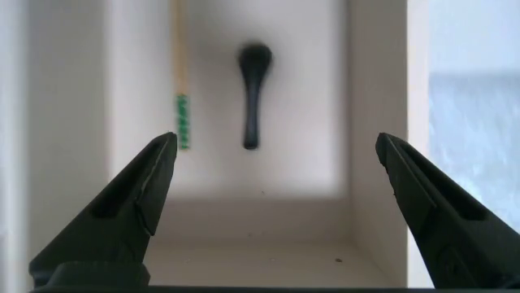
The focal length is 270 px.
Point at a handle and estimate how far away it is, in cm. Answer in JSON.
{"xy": [255, 57], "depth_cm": 36.1}
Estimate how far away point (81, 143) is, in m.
0.301
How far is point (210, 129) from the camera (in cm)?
37.3
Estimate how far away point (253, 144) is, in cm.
36.4
